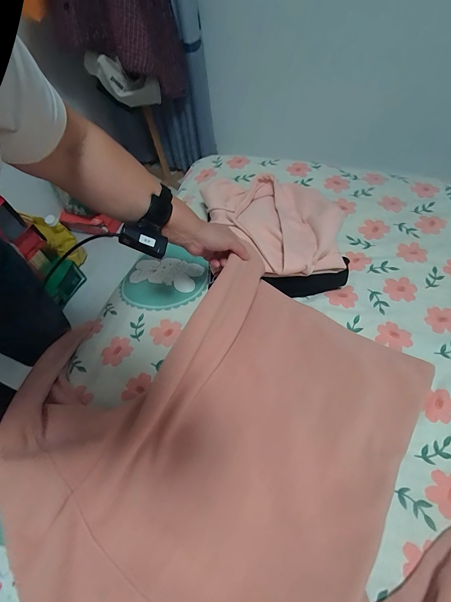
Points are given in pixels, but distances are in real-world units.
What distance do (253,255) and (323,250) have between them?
0.17 m

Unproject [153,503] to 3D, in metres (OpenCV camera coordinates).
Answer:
(-0.113, 0.320, 0.454)

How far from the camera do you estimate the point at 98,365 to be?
23.96 inches

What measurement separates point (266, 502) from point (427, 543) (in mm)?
241

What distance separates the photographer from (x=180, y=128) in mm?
1604

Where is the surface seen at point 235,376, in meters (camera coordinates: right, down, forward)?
(0.019, 0.145, 0.555)

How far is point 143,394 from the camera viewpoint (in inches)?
21.96

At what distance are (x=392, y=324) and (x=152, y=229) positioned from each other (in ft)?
1.69

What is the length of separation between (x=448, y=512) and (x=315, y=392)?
25.5 centimetres

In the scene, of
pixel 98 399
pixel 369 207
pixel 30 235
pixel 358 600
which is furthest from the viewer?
pixel 30 235

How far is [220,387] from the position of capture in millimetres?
548

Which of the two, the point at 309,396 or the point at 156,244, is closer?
the point at 156,244

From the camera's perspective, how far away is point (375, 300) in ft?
2.12

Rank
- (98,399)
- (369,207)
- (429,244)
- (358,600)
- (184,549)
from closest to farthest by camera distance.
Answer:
(358,600), (184,549), (98,399), (429,244), (369,207)

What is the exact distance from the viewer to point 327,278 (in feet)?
2.14

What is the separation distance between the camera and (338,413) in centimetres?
49.4

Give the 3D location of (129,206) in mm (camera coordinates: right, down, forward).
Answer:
(-141, -139, 425)

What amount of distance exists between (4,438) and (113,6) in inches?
54.77

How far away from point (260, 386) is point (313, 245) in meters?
0.32

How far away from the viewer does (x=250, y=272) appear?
59.2 cm

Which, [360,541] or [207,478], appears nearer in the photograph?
[360,541]

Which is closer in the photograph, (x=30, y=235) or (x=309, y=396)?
(x=309, y=396)

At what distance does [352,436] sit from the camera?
1.537 ft
